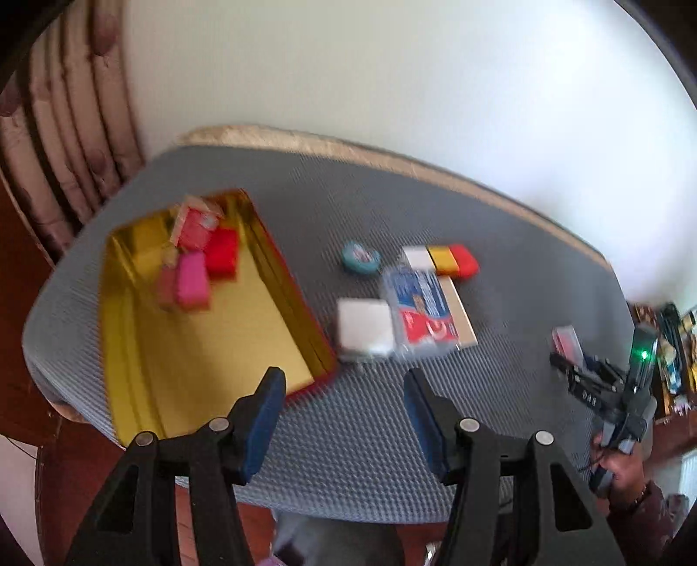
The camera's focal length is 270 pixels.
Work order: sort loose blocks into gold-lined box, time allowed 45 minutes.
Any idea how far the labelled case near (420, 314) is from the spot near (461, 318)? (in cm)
5.8
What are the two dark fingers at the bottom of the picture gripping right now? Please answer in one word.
Nothing
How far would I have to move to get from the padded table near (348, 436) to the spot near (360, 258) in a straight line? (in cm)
17.8
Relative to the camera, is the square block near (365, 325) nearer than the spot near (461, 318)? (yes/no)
Yes
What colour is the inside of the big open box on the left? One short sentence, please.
The inside of the box is gold.
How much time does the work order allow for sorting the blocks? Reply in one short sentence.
The work order allows 45 minutes.
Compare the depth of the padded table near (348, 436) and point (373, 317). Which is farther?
point (373, 317)
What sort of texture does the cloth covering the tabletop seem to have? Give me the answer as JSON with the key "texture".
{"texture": "quilted"}
